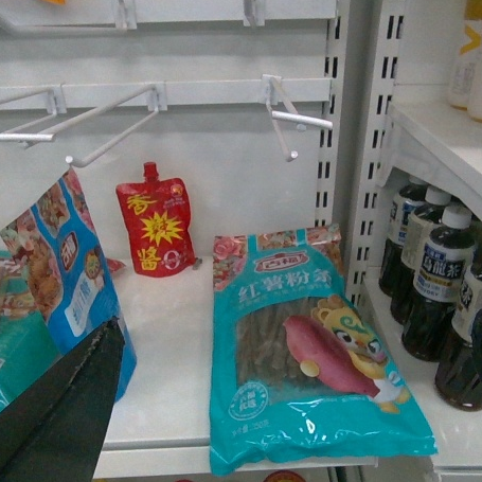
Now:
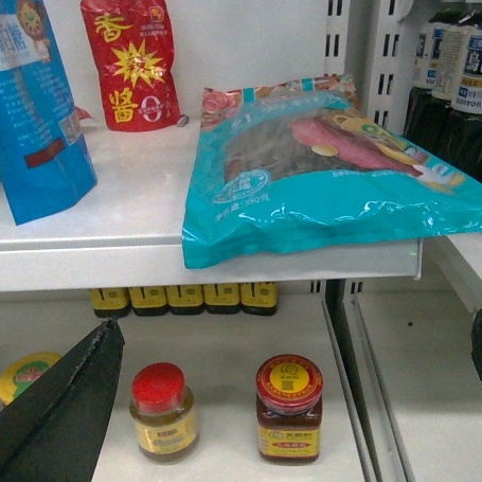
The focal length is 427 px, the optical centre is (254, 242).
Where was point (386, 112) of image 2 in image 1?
[367, 248]
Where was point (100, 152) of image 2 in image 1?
[133, 309]
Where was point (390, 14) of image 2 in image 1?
[369, 178]
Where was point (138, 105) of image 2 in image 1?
[161, 258]
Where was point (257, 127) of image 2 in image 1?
[260, 312]
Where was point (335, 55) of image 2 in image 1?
[324, 206]
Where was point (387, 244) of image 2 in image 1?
[351, 454]
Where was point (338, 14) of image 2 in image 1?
[326, 177]
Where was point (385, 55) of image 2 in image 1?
[365, 207]
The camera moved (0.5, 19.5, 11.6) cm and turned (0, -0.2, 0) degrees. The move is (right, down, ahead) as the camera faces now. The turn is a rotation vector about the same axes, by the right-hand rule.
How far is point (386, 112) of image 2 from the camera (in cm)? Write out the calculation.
In image 1: (367, 248)
Lens distortion: small
Corrected for the turn = (367, 248) rotated by (0, 0.2, 0) degrees = (369, 248)
Shift in y = 248 − 112 = 136 px
Pixels from centre = 248 − 242 = 6 px
Depth = (focal length × move down − pixels from centre × move ahead) / shift = (427 × 19.5 − 6 × 11.6) / 136 = (8326.5 − 69.6) / 136 = 8256.9 / 136 = 60.7 cm
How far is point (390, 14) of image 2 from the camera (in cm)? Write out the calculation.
In image 1: (369, 178)
Lens distortion: small
Corrected for the turn = (369, 178) rotated by (0, 0.2, 0) degrees = (371, 178)
Shift in y = 178 − 14 = 164 px
Pixels from centre = 178 − 242 = -64 px
Depth = (focal length × move down − pixels from centre × move ahead) / shift = (427 × 19.5 − (-64) × 11.6) / 164 = (8326.5 − (-742.4)) / 164 = 9068.9 / 164 = 55.3 cm
